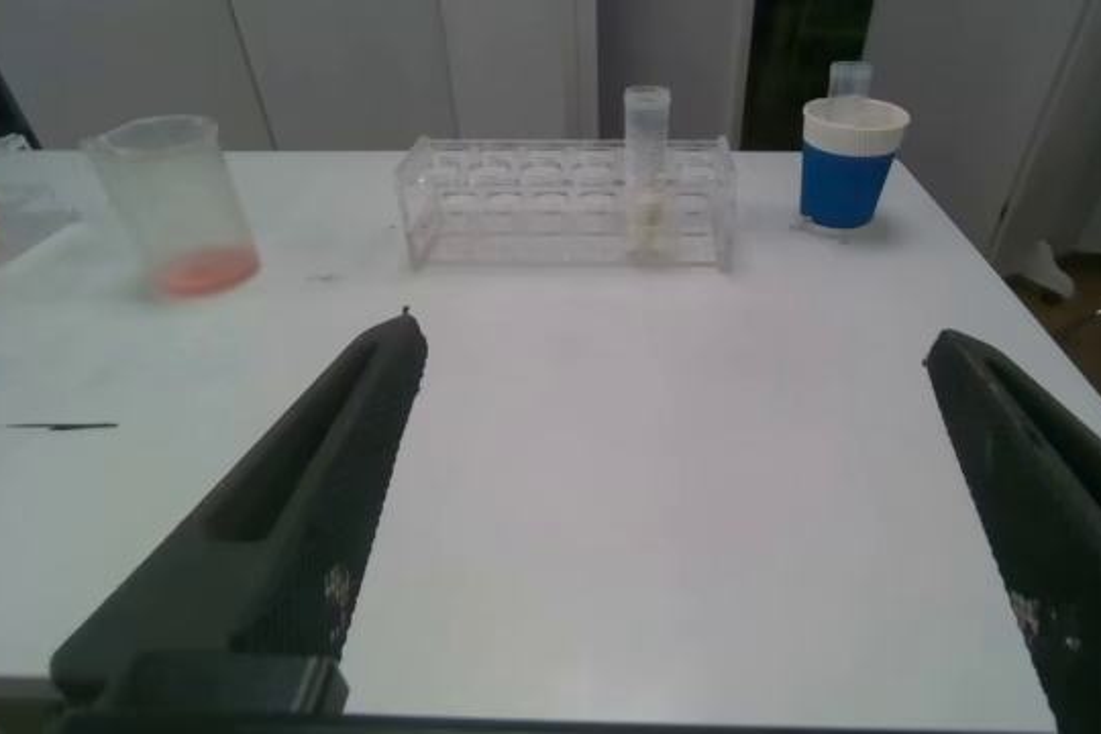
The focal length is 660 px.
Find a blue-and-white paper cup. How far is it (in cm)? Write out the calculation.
Position in the image: (851, 149)
Endpoints: (851, 226), (857, 98)
Apparent size = sqrt((857 - 851)^2 + (226 - 98)^2) = 128 px
Real size ≈ 9.7 cm
Distance from the camera = focal length * real size / apparent size = 660 * 9.7 / 128 = 50.0 cm
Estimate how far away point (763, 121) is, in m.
2.540
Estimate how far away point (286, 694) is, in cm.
6.0
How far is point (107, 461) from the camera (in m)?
0.339
